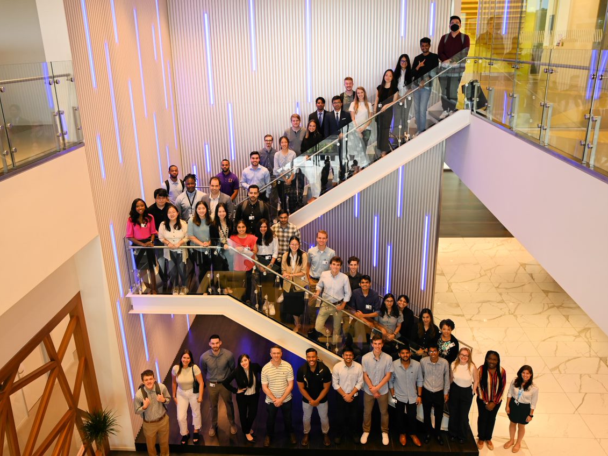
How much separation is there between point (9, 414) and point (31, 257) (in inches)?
74.6

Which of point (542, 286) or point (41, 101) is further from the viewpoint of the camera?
point (542, 286)

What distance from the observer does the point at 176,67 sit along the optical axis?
1073cm

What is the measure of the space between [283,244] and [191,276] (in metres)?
1.72

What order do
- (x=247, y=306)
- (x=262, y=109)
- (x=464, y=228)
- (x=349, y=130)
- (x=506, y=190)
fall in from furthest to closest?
(x=464, y=228)
(x=262, y=109)
(x=349, y=130)
(x=247, y=306)
(x=506, y=190)

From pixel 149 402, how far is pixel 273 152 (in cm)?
522

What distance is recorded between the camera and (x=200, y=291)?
301 inches

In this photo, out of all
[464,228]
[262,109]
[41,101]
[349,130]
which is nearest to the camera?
[41,101]

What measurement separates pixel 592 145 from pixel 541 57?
191cm

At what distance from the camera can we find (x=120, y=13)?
781cm

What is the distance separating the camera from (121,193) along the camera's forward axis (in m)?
7.58

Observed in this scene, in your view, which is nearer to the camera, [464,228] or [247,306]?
[247,306]

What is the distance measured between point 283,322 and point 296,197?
8.47 ft

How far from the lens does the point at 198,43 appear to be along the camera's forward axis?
34.8 feet

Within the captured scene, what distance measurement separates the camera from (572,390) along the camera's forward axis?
29.1 ft

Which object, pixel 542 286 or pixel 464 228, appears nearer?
pixel 542 286

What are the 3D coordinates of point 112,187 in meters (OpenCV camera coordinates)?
(-2.75, -0.58, 7.22)

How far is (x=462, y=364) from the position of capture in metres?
7.16

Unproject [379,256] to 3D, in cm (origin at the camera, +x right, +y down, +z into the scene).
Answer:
(170, 65, 1148)

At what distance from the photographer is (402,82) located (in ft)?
32.2

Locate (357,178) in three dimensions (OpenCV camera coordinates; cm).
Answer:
(98, -90, 929)

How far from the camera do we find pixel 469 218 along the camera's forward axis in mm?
17932

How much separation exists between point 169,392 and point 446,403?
482 cm
